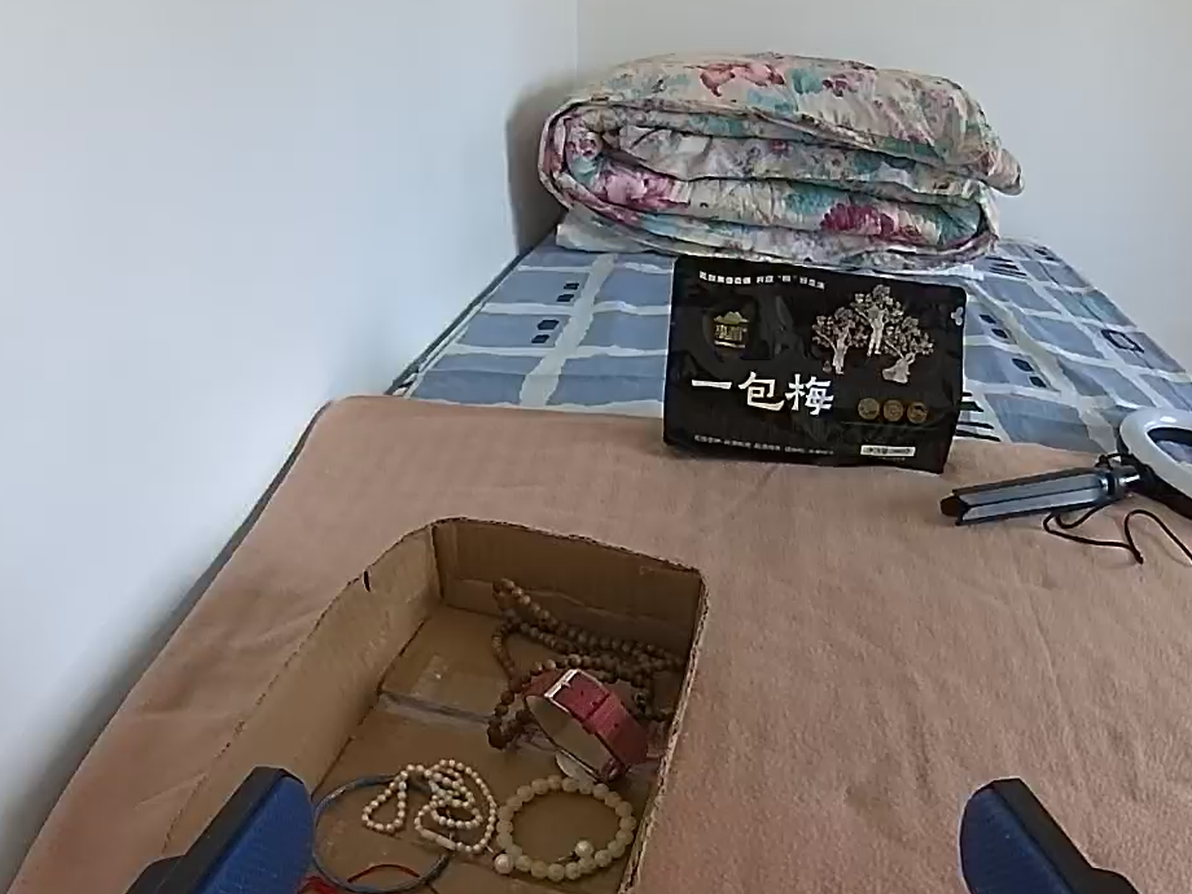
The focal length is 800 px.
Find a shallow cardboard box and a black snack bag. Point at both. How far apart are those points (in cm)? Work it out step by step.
Shallow cardboard box: pixel (369, 629), depth: about 40.4 cm
Black snack bag: pixel (813, 376), depth: about 59.4 cm
Offset across the image: about 32.9 cm
Depth offset = 59.4 - 40.4 = 19.0 cm
Distance = sqrt(offset across the image^2 + depth offset^2) = sqrt(32.9^2 + 19.0^2) = 38.0 cm
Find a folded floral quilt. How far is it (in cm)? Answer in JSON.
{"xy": [772, 162], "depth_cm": 108.8}
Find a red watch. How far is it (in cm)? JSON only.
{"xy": [594, 715], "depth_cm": 33.3}
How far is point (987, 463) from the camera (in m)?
0.630
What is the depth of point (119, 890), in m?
0.297
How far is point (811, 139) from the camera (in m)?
1.046
